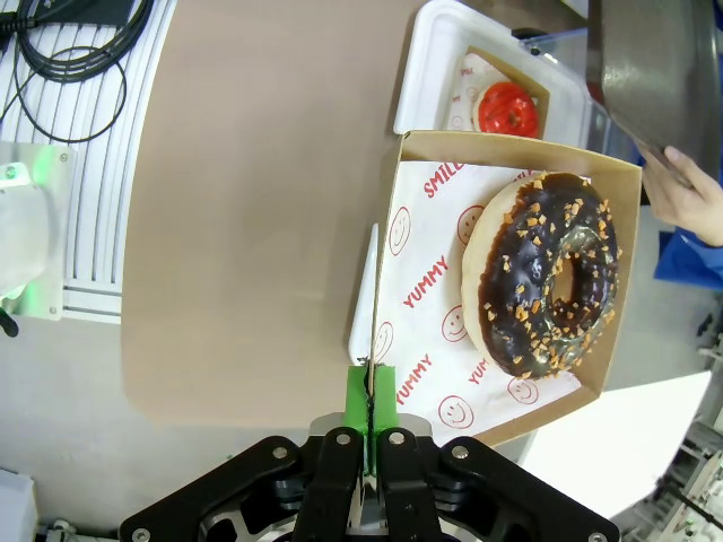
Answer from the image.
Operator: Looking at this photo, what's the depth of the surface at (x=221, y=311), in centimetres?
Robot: About 42 cm.
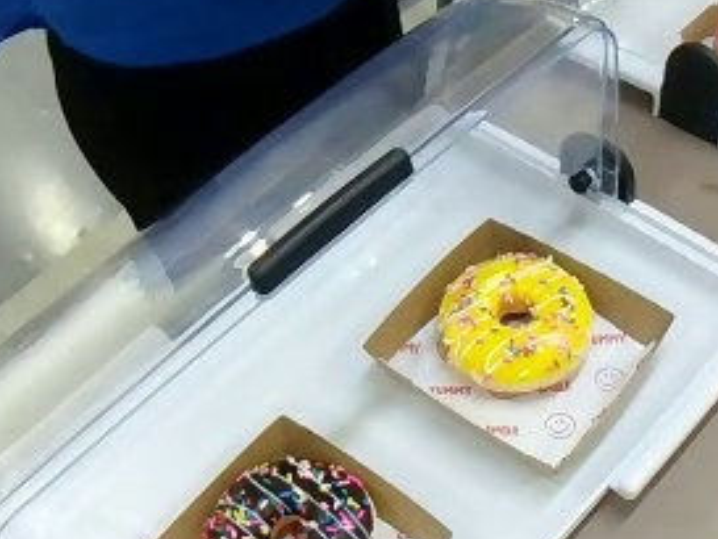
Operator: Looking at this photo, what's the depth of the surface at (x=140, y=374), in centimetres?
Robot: About 39 cm.
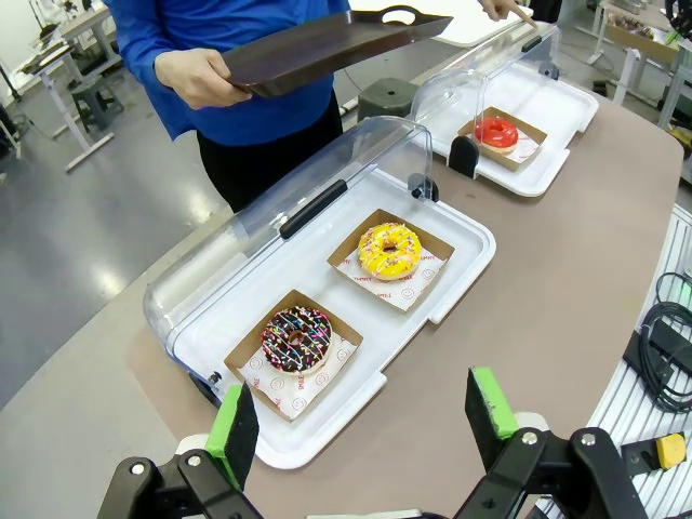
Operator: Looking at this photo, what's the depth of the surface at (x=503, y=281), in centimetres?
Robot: About 55 cm.
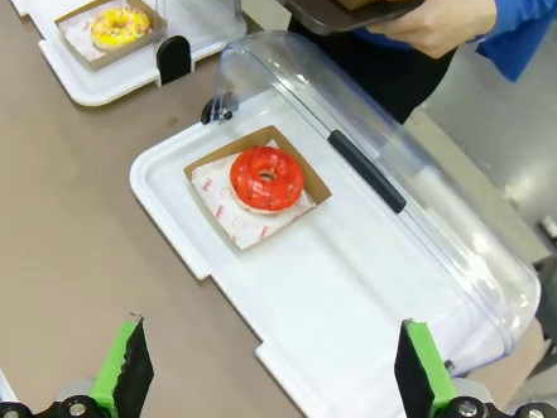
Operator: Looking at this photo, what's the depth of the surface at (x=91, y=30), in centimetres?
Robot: About 65 cm.
